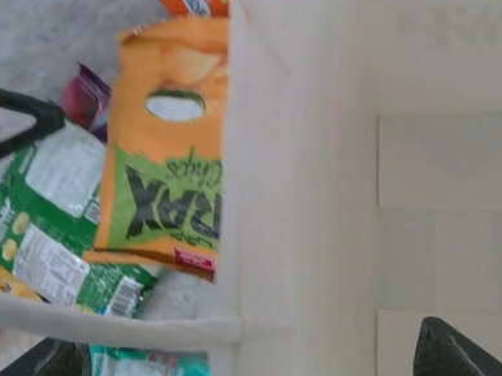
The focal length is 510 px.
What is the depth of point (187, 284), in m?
0.381
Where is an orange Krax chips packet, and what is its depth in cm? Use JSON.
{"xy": [164, 172], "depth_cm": 33.2}
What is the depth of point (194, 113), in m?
0.337
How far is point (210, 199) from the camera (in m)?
0.324
